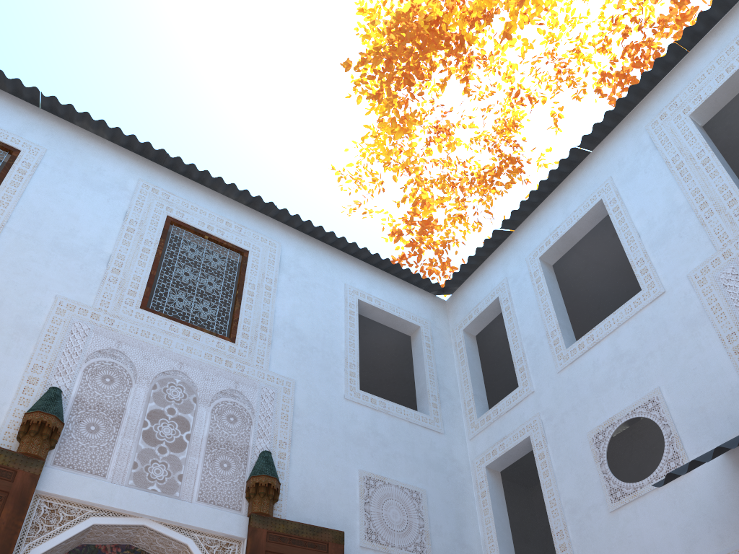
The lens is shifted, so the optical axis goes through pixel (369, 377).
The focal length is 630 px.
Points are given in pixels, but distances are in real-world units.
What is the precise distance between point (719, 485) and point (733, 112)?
3.09 meters

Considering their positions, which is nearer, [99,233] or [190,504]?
[190,504]

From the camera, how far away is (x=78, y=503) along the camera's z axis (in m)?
3.12

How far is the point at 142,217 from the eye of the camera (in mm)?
4461

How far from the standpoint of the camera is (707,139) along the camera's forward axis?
13.1 ft

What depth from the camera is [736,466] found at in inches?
122

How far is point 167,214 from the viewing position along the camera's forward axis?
4614 mm

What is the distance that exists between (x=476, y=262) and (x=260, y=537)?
133 inches

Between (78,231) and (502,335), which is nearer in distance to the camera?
(78,231)

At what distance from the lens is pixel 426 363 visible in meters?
5.33

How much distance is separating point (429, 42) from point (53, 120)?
6300 millimetres

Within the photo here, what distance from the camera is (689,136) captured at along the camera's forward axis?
13.3 ft

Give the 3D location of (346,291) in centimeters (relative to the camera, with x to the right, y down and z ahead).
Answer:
(-20, -71, 528)

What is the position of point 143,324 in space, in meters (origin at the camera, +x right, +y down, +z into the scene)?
(-1.41, -0.32, 3.94)

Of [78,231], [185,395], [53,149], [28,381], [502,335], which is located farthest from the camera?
[502,335]

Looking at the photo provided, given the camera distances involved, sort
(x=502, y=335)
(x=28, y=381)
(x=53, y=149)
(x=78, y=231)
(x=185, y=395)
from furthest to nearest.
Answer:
(x=502, y=335) > (x=53, y=149) > (x=78, y=231) > (x=185, y=395) > (x=28, y=381)

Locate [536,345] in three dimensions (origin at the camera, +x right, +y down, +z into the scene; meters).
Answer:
(1.24, -0.24, 4.70)

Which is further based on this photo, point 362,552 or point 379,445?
point 379,445

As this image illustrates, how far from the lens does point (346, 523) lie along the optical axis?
394 cm

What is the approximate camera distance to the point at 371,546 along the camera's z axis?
394 cm

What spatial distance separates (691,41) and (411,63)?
666 cm

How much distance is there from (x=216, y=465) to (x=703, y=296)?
2.94 m

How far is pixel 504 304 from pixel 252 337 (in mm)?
2118
